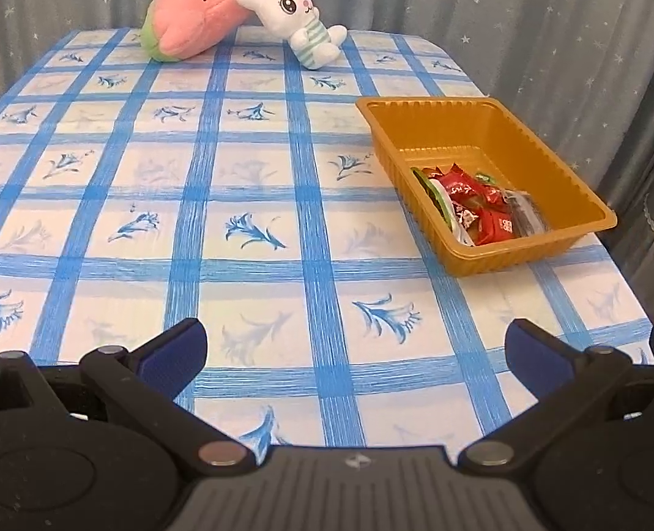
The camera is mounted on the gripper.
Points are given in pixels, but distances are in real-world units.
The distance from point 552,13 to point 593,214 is 85.2 centimetres.
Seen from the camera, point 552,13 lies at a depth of 95.6 centimetres.
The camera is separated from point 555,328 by 38.8 centimetres.
